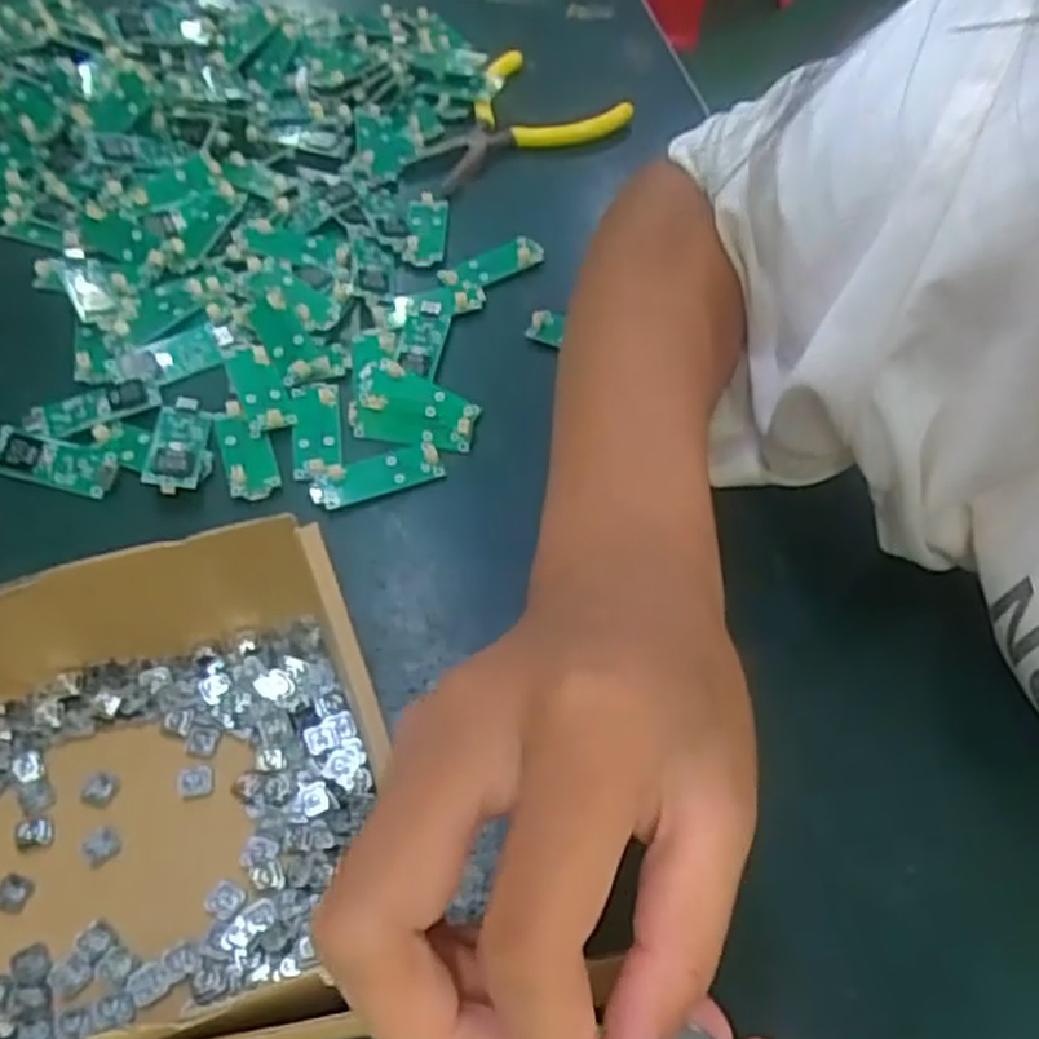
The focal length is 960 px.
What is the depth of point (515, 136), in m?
0.51
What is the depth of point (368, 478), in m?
0.38
